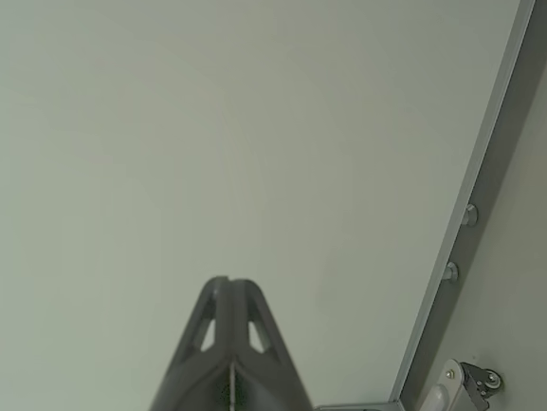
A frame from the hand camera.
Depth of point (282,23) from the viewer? 57.9 centimeters
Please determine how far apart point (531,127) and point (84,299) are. 70.2 centimeters
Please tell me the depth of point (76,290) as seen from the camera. 68.4 centimeters
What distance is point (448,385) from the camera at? 74.2 centimeters
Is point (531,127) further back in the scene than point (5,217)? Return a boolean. true
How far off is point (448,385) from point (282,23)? 58.8 centimeters
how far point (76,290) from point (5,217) 15.4 centimeters
